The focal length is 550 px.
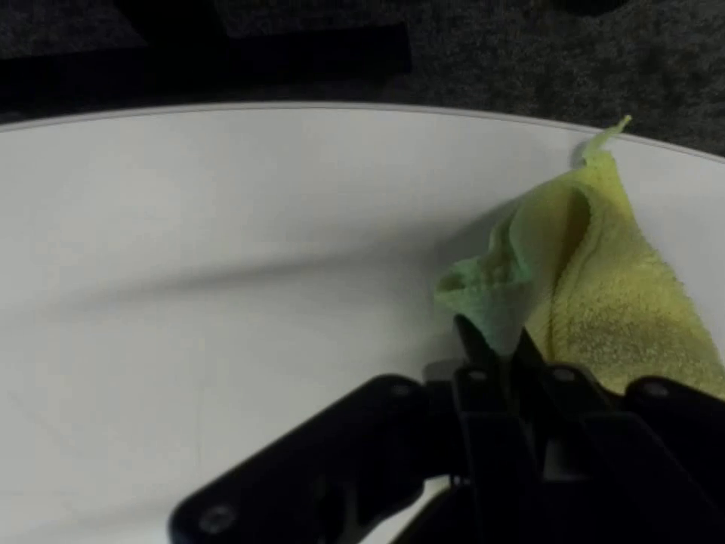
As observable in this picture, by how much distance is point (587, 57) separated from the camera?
2.975 feet

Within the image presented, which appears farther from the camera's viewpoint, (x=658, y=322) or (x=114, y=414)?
(x=114, y=414)

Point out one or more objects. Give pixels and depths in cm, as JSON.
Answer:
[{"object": "towel", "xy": [604, 288], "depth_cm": 17.6}]

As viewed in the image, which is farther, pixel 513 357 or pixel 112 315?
pixel 112 315

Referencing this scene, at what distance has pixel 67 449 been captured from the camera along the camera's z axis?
21.1cm

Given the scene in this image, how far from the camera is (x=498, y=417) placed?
0.336ft

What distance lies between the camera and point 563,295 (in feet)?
0.577

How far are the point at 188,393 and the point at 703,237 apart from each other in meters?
0.215

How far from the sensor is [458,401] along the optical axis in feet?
0.379

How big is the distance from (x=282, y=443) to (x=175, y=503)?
0.140 m

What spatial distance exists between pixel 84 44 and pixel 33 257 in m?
0.829

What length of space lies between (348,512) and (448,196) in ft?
0.407

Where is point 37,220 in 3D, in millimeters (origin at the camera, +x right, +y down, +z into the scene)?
(-103, -16, 181)

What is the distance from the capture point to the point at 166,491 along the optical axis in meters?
0.216

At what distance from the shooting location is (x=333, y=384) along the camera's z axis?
0.217 m

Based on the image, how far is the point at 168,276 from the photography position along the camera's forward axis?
204mm

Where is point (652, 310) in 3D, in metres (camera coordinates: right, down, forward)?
(0.095, 0.013, 0.177)

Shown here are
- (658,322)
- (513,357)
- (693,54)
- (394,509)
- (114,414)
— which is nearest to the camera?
(394,509)
